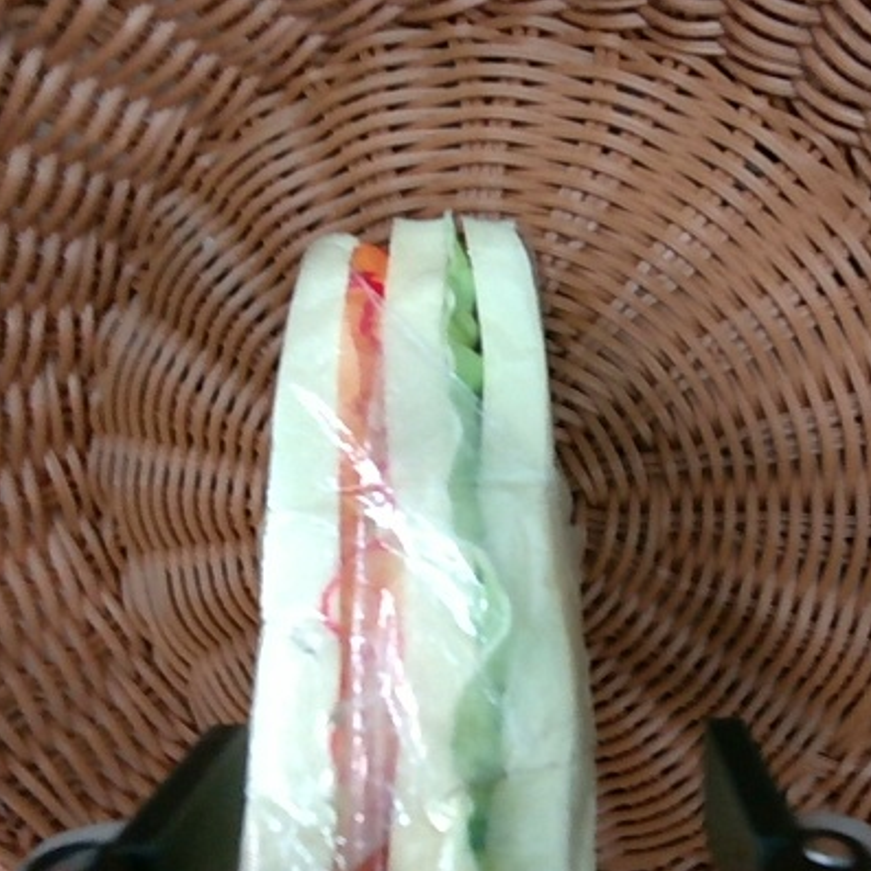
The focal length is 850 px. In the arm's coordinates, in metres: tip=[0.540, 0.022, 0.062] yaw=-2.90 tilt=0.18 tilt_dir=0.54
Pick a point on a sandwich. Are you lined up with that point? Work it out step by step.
Sandwich: at (417, 615)
Spot straight below the gripper: (470, 702)
Offset right in the picture ≈ -0.001 m
Offset up in the picture ≈ 0.030 m
Picture right, in the arm's axes = (cos(yaw), sin(yaw)) = (cos(-2.90), sin(-2.90)) = (-0.971, -0.239)
Picture up, in the arm's axes = (-sin(yaw), cos(yaw)) = (0.239, -0.971)
Move = offset right × picture right + offset up × picture up = -0.001 × (-0.971, -0.239) + 0.030 × (0.239, -0.971) = (0.008, -0.029) m
Goal = tip + move = (0.540, 0.022) + (0.008, -0.029) = (0.548, -0.007) m
Distance to move = √(0.008² + (-0.029)²) = 0.030 m
Lined up (within 0.02 m)? 0.030 ≥ 0.02, so no
